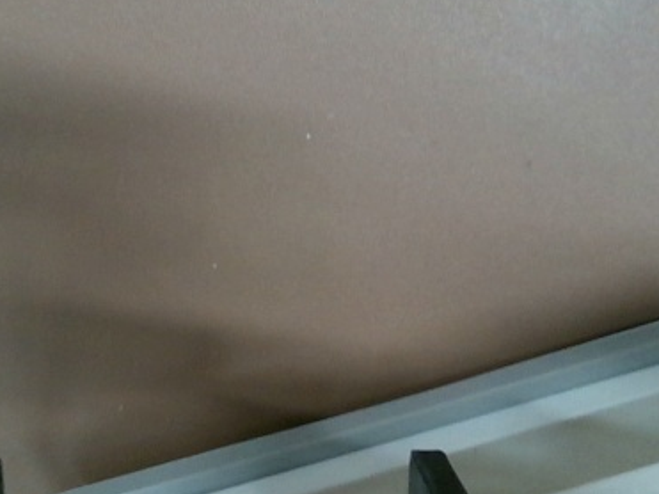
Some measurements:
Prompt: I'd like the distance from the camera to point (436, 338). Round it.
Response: 23 centimeters

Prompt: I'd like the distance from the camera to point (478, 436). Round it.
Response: 22 centimeters

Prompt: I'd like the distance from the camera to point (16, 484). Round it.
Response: 23 centimeters

